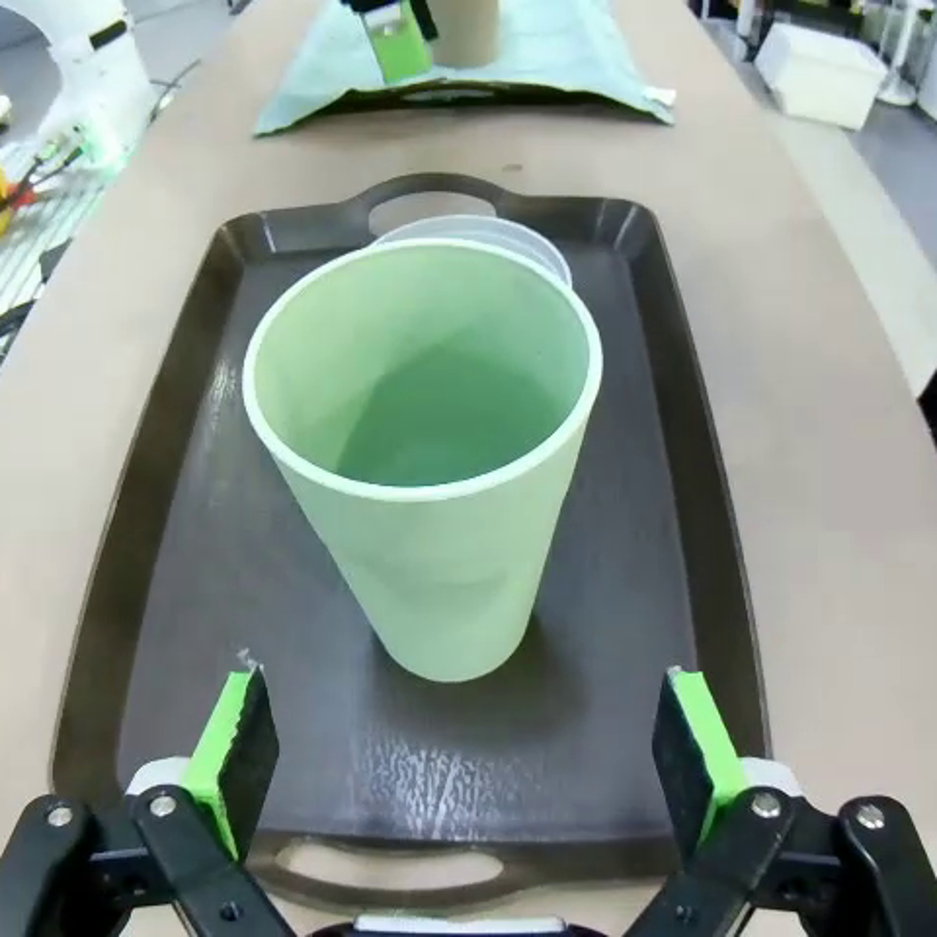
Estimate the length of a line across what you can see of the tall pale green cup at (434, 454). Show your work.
Actual size ≈ 8.2 cm
Opposite edges: (244, 397), (565, 494)
Apparent size = √((565 - 244)² + (494 - 397)²) = 335 px
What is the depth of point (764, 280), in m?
0.418
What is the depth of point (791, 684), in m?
0.275
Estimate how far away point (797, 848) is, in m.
0.084
